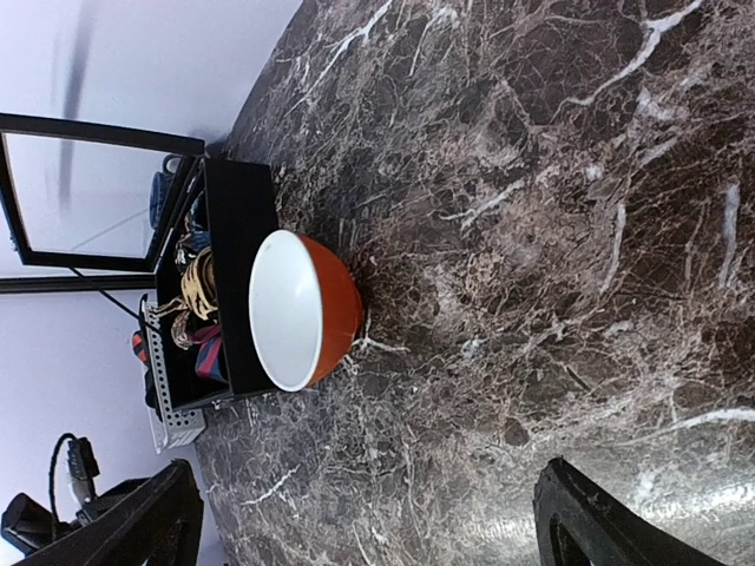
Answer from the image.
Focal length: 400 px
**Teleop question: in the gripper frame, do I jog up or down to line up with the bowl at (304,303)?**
down

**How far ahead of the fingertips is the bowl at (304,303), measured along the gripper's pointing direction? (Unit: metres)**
0.228

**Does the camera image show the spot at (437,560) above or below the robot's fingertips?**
below

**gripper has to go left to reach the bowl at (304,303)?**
yes

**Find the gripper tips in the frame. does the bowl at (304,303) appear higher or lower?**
higher

